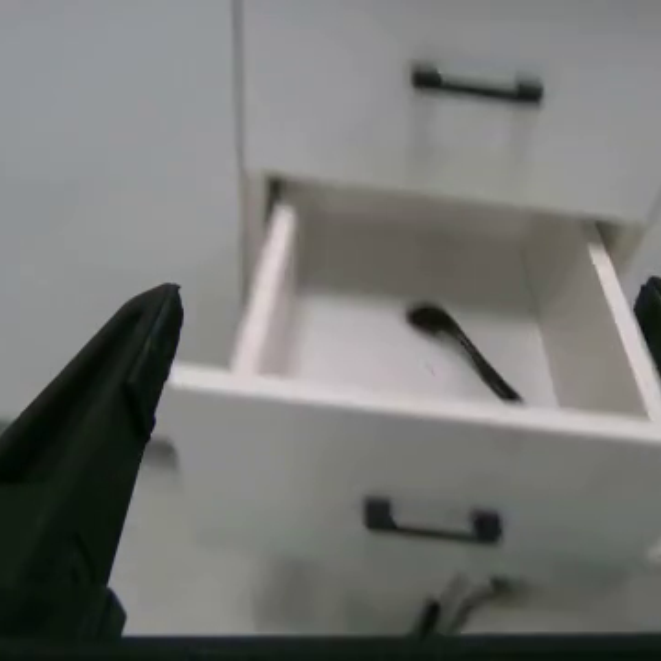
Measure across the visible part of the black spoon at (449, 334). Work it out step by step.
True size ≈ 12.8 cm
Edge pixels: (414, 306), (504, 379)
Size in the image = √((504 - 414)² + (379 - 306)²) = 116 px
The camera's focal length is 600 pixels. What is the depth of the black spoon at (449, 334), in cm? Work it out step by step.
Distance = focal length × true size / size in the image = 600 × 12.8 / 116 = 66.2 cm
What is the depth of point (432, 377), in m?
0.61
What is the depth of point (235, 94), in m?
0.47
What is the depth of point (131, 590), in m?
0.76
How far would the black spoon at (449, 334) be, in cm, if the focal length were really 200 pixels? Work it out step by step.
Distance = focal length × true size / size in the image = 200 × 12.8 / 116 = 22.1 cm
